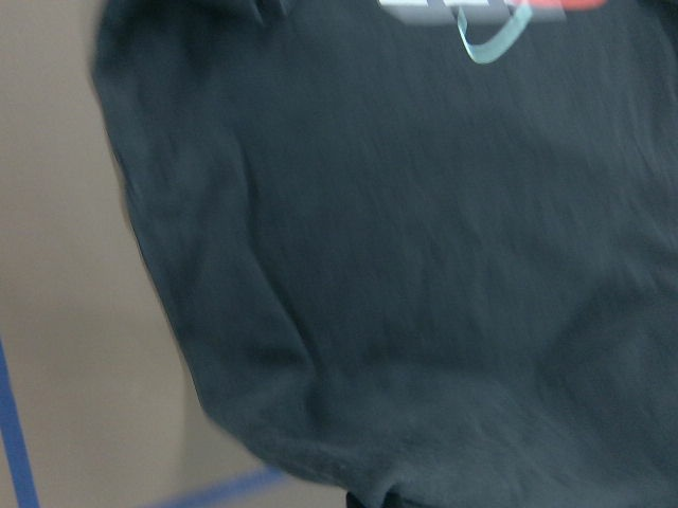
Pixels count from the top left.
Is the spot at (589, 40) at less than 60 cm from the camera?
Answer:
Yep
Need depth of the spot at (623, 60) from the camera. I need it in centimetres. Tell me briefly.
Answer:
In this image, the depth of the spot at (623, 60) is roughly 41 cm.
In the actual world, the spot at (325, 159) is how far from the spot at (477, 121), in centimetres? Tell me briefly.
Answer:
The spot at (477, 121) lies at a distance from the spot at (325, 159) of about 12 cm.
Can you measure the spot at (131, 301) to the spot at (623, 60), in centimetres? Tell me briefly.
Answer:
A string stretched from the spot at (131, 301) to the spot at (623, 60) would measure 43 cm.
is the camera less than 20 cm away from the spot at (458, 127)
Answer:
Nope
